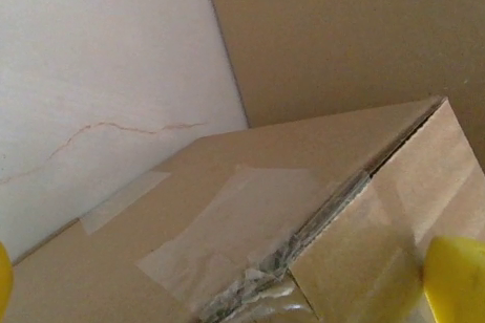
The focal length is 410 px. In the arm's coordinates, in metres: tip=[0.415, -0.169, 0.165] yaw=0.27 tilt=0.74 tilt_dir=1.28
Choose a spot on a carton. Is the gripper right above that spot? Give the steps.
Carton: at (187, 201)
Spot straight below the gripper: (215, 259)
Offset right in the picture ≈ 0.013 m, ignoring height (the point only appears left of the landing spot because of the viewpoint)
Offset up in the picture ≈ 0.010 m
Picture right, in the arm's axes = (cos(yaw), sin(yaw)) = (cos(0.27), sin(0.27)) = (0.964, 0.267)
Picture up, in the arm's axes = (-sin(yaw), cos(yaw)) = (-0.267, 0.964)
Move = offset right × picture right + offset up × picture up = 0.013 × (0.964, 0.267) + 0.010 × (-0.267, 0.964) = (0.010, 0.013) m
Target = tip + move = (0.415, -0.169) + (0.010, 0.013) = (0.425, -0.156) m
Length of the move = √(0.010² + 0.013²) = 0.016 m
Lined up (within 0.02 m)? 0.016 < 0.02, so yes
